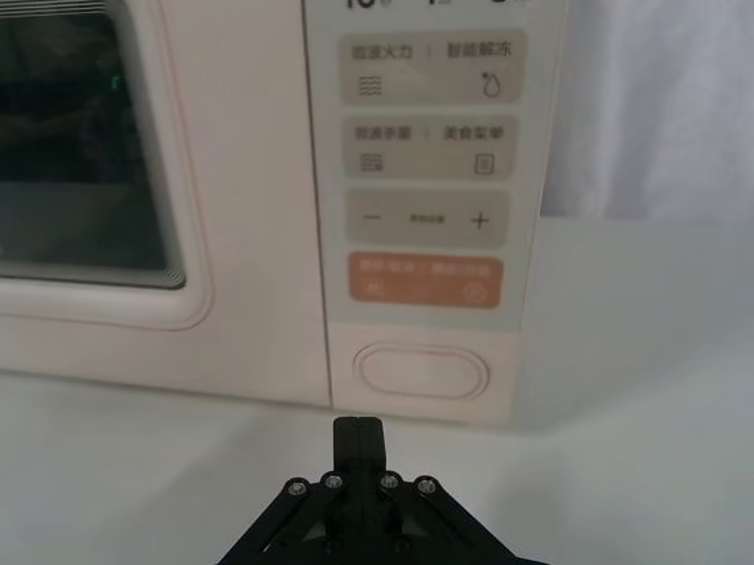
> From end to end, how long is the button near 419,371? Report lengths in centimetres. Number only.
5.7
